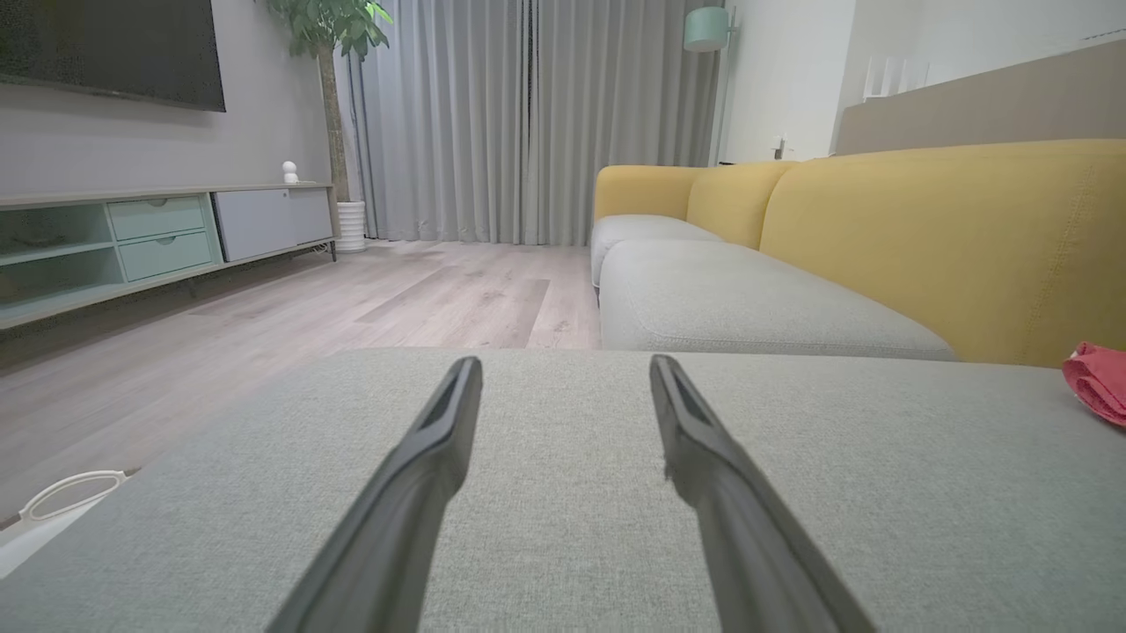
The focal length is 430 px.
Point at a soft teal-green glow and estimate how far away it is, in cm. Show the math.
Location: (705, 23)
Endpoints: (684, 29), (727, 29)
Span in pixels = 727 − 684 = 43 px
Physical span ≈ 27.8 cm
Depth = focal length × physical span / span in pixels = 430 × 27.8 / 43 = 278.0 cm
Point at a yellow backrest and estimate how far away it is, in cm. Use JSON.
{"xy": [971, 234], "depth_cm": 73.1}
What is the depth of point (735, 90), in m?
2.913
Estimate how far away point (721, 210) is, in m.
2.096
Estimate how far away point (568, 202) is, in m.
3.745
